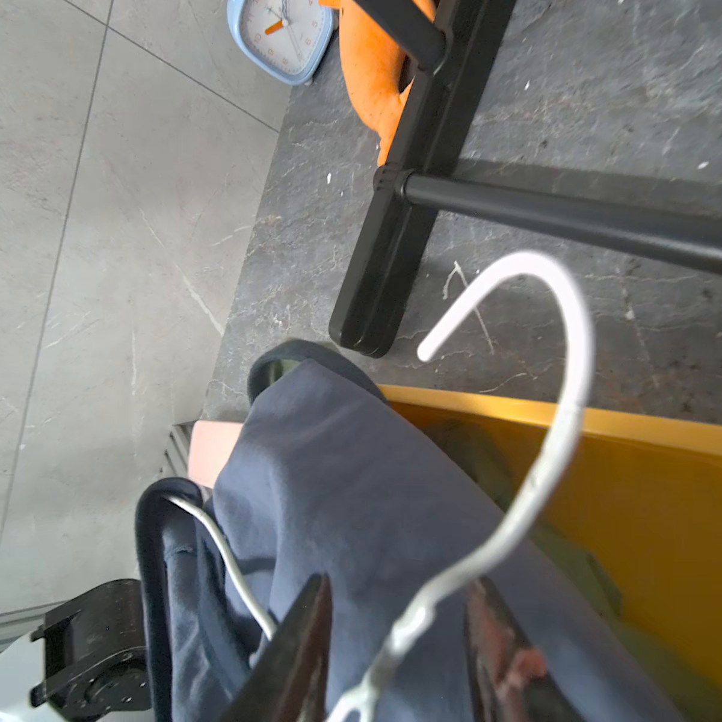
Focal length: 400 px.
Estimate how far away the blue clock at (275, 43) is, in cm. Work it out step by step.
True span ≈ 9.2 cm
Endpoints: (237, 43), (329, 43)
Span in the image = 329 - 237 = 92 px
Distance = focal length × true span / span in the image = 400 × 9.2 / 92 = 40.0 cm
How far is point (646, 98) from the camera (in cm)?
20.1
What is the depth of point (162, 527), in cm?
21.6
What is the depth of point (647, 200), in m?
0.194
